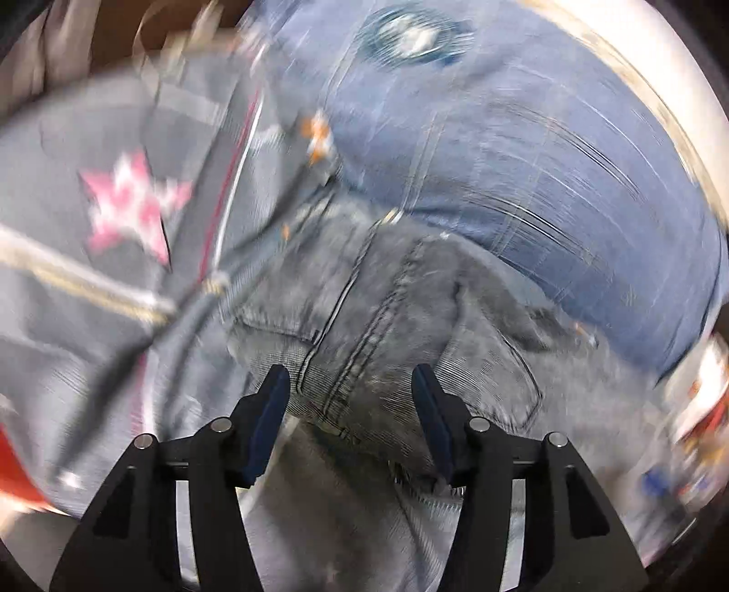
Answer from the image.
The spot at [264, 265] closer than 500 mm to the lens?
yes
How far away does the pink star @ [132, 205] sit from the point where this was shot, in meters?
The camera is 0.144 m from the pink star @ [132, 205].
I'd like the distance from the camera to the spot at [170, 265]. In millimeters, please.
About 169 mm from the camera.
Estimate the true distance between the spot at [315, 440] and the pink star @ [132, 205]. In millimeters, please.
Close to 198 mm.
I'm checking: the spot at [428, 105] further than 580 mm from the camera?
no
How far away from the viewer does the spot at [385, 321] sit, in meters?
0.181 m from the camera.
